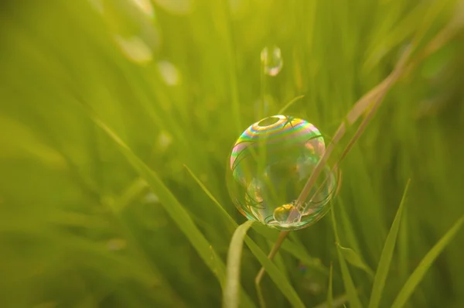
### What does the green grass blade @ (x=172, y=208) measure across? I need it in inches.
0.2 inches

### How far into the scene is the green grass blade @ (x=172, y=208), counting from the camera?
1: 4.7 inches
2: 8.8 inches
2

